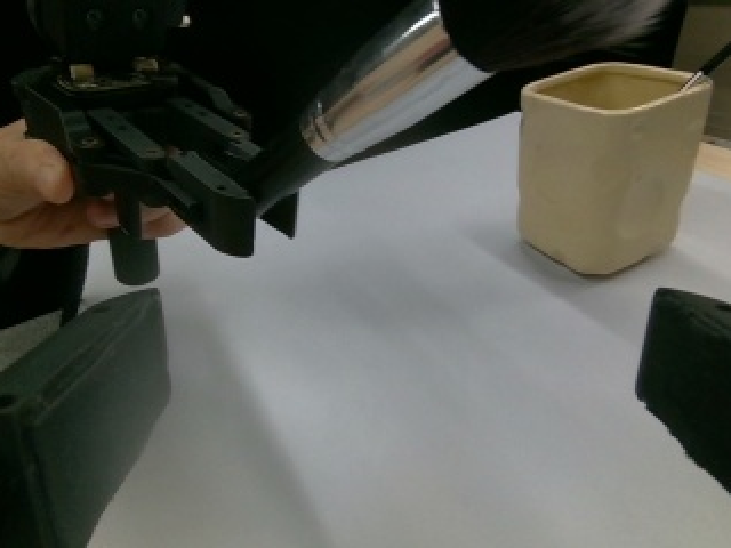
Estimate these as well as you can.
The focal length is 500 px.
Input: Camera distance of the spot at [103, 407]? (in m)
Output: 0.067
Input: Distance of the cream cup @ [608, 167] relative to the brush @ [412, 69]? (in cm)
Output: 20.7
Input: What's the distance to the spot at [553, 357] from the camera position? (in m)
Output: 0.266
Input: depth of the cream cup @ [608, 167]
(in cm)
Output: 26.9
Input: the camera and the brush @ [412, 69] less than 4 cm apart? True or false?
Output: False
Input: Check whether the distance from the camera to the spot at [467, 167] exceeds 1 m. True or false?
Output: False
